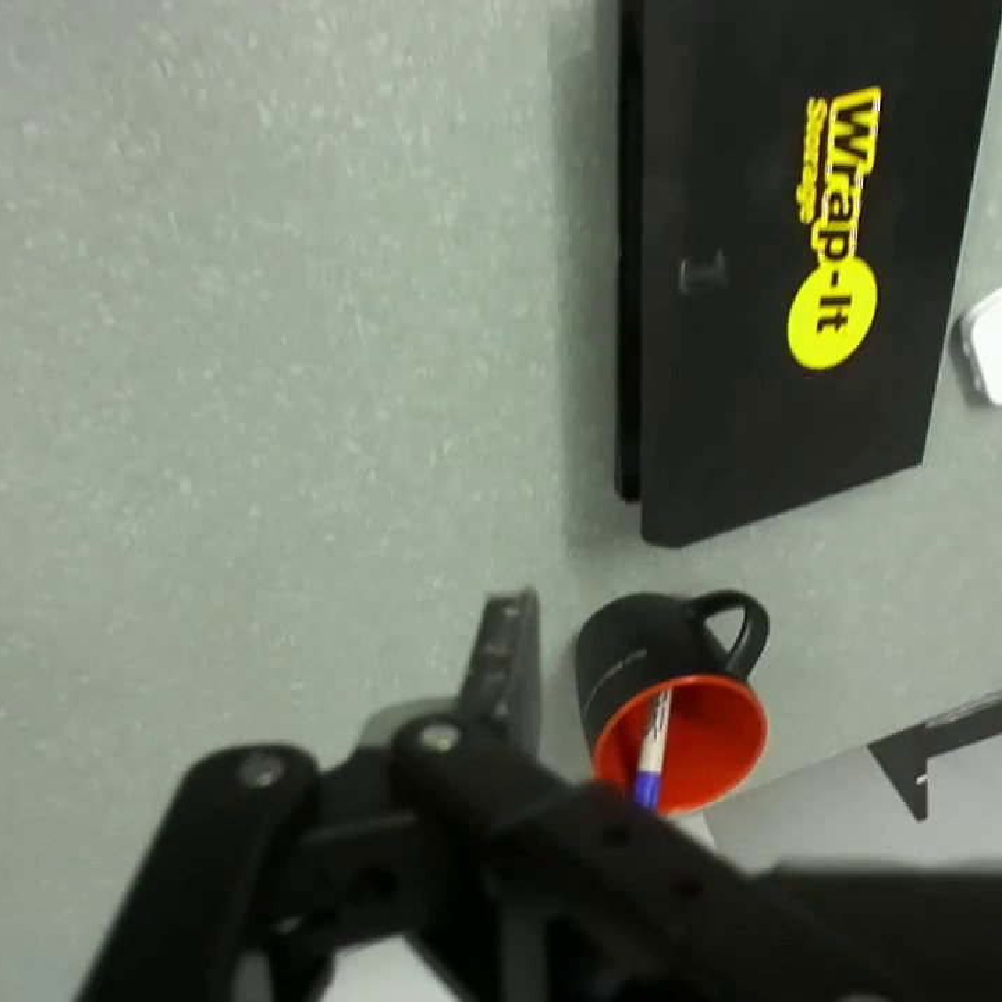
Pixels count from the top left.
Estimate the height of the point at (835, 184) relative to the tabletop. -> It's 4.9 centimetres up.
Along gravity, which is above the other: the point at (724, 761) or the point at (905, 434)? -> The point at (724, 761) is higher.
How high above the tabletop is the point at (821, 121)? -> It's 5.2 centimetres up.
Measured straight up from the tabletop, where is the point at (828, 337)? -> Its height is 4.3 centimetres.
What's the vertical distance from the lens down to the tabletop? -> The camera is at 43.4 centimetres.
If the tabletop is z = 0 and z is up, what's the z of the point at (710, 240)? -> Its height is 5.8 centimetres.
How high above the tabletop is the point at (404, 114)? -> Its height is 0.0 centimetres.
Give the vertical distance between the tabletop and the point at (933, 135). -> Its height is 4.1 centimetres.
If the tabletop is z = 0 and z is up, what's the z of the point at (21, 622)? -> It's 0.0 centimetres up.
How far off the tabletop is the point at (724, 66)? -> It's 5.9 centimetres up.
